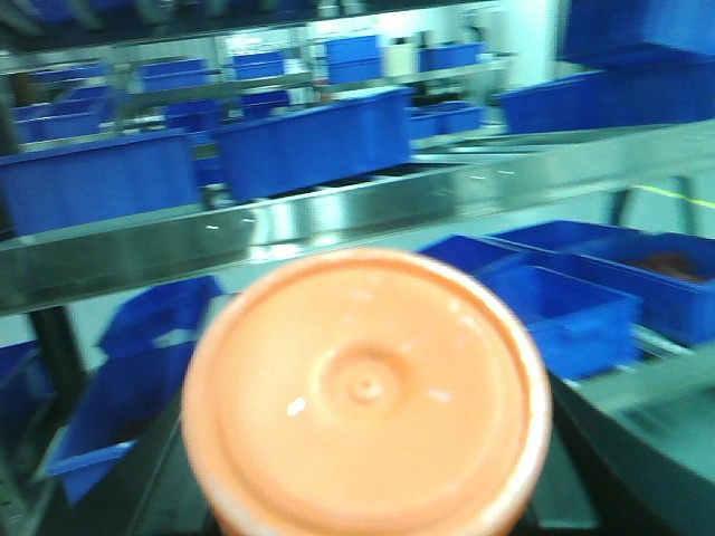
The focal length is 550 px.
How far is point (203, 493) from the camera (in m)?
0.080
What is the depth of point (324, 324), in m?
0.089
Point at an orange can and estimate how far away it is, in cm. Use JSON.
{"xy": [369, 399], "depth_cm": 8.2}
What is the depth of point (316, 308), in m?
0.090
